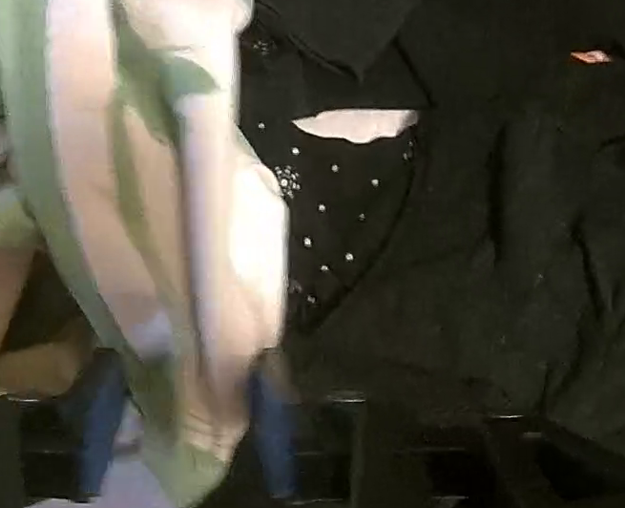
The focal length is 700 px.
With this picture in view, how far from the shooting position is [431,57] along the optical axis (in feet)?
0.866

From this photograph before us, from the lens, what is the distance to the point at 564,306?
232 mm

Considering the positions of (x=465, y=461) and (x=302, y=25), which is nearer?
(x=465, y=461)

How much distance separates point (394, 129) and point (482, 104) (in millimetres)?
34

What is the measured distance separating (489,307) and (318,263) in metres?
0.061

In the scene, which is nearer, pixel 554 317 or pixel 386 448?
pixel 386 448

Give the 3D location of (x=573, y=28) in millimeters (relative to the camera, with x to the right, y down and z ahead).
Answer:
(106, -86, 260)

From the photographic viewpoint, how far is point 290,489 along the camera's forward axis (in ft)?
0.289

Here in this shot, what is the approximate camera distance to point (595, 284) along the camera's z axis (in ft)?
0.765

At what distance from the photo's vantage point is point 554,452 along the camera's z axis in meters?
0.084

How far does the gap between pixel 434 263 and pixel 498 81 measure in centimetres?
7.4

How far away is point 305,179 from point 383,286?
0.048 metres

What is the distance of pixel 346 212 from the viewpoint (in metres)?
0.250

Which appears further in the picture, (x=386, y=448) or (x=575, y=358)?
(x=575, y=358)

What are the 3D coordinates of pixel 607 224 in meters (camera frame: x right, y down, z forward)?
(0.104, -0.008, 0.237)

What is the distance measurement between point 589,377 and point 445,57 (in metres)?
0.128

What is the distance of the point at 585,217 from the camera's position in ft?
0.783

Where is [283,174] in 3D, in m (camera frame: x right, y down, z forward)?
(-0.010, -0.028, 0.255)

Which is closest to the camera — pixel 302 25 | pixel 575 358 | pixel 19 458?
pixel 19 458

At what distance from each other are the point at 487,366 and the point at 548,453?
0.148 m

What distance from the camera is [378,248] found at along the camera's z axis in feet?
0.805

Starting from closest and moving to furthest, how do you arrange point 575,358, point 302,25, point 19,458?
point 19,458
point 575,358
point 302,25

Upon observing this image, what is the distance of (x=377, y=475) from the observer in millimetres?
77
